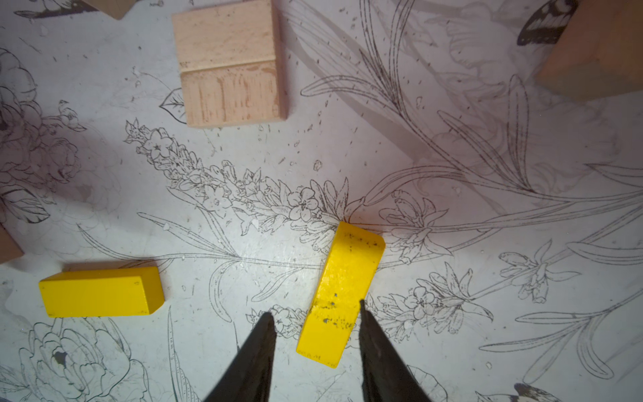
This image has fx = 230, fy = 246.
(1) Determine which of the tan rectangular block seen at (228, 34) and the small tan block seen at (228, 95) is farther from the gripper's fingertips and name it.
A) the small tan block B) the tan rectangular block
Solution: B
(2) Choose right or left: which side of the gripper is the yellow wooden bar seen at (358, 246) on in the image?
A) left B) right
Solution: B
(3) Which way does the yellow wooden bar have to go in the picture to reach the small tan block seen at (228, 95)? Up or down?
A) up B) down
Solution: A
